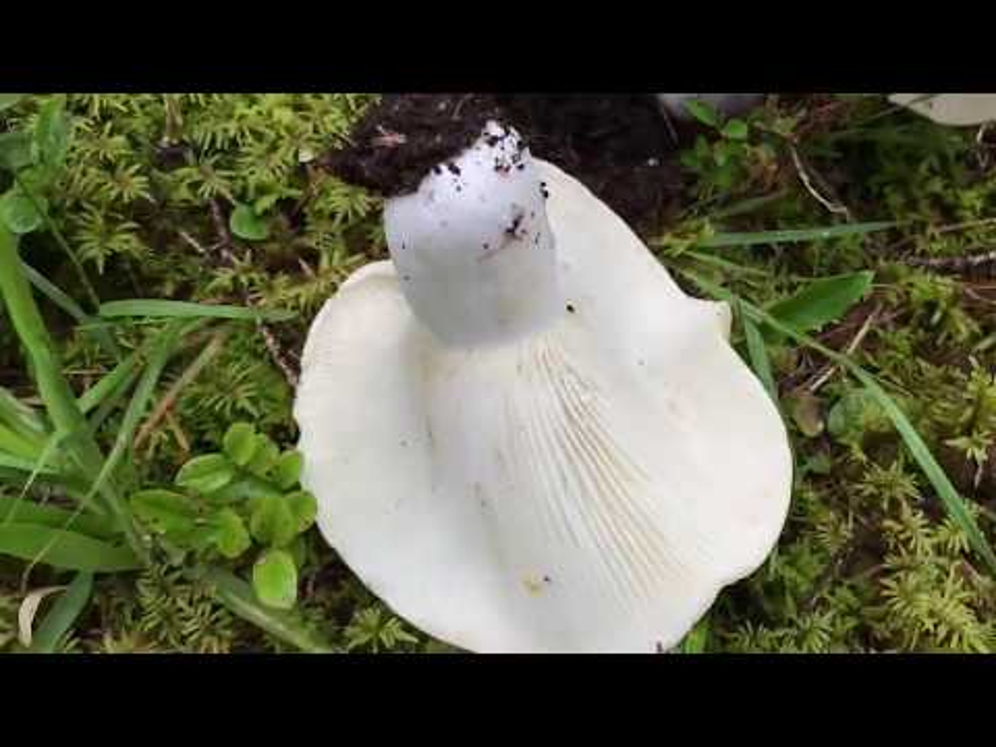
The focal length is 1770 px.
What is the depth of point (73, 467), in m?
0.38
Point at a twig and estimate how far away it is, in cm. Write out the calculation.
Pixel: (245, 295)
Opposite edges: (210, 204), (291, 386)
Span in pixels = sqrt((291 - 210)**2 + (386 - 204)**2) = 199 px
Physical span ~ 4.9 cm
Depth = focal length * physical span / span in pixels = 1770 * 4.9 / 199 = 43.6 cm
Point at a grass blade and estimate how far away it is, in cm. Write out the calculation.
Pixel: (791, 235)
Opposite edges: (696, 245), (895, 225)
Span in pixels = sqrt((895 - 696)**2 + (245 - 225)**2) = 200 px
Physical span ~ 4.8 cm
Depth = focal length * physical span / span in pixels = 1770 * 4.8 / 200 = 42.5 cm
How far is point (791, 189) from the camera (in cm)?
44.9
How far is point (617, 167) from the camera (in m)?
0.44
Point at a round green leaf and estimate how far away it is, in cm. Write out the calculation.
Pixel: (277, 579)
Opposite edges: (272, 550), (281, 609)
Span in pixels = sqrt((281 - 272)**2 + (609 - 550)**2) = 60 px
Physical span ~ 1.2 cm
Depth = focal length * physical span / span in pixels = 1770 * 1.2 / 60 = 35.4 cm
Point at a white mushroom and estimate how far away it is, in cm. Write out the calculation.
Pixel: (534, 422)
Opposite edges: (384, 218), (687, 629)
Span in pixels = sqrt((687 - 384)**2 + (629 - 218)**2) = 511 px
Physical span ~ 10.8 cm
Depth = focal length * physical span / span in pixels = 1770 * 10.8 / 511 = 37.4 cm
